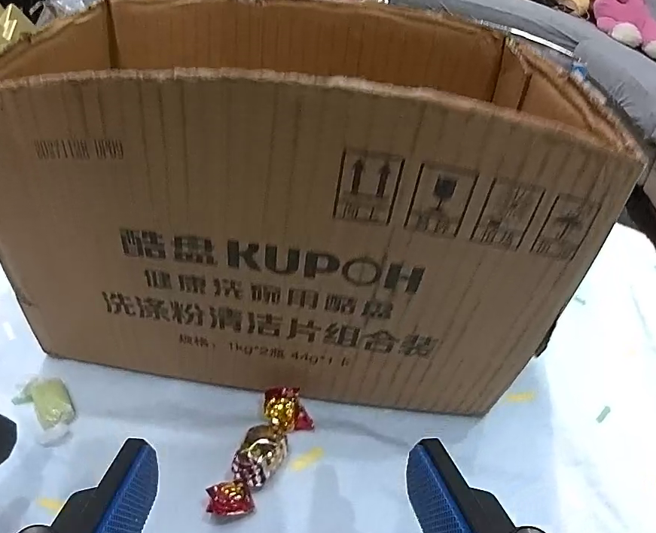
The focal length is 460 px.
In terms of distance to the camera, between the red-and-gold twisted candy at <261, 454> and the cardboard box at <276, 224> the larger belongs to the red-and-gold twisted candy.
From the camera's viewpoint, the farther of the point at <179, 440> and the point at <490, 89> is the point at <490, 89>.
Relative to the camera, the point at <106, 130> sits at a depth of 0.12 m.
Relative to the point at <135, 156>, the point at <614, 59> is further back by 1.12 m.
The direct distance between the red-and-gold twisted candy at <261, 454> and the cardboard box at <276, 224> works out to 0.09 m.
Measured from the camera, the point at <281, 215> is 0.14 m away.
